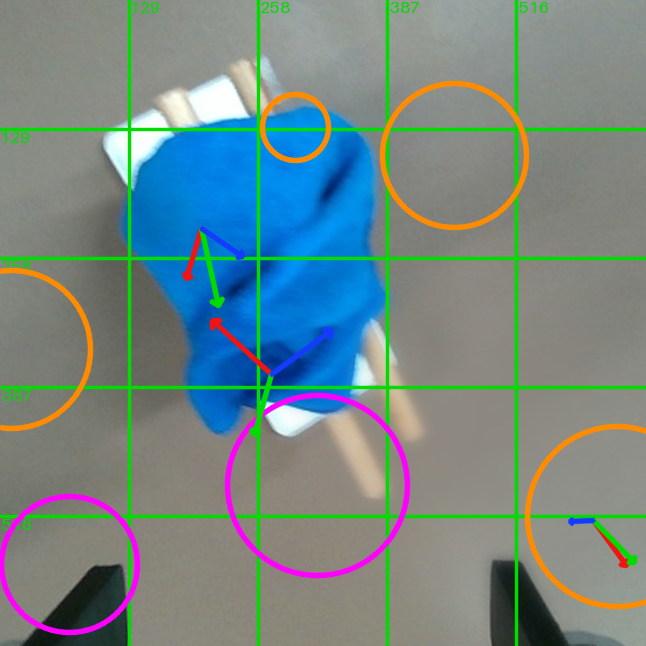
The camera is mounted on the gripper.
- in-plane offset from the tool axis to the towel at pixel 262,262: 0.03 metres to the left / 0.09 metres up.
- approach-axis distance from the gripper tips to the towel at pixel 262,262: 0.10 metres.
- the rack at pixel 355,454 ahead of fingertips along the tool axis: 0.18 metres.
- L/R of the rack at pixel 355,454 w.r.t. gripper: Right.
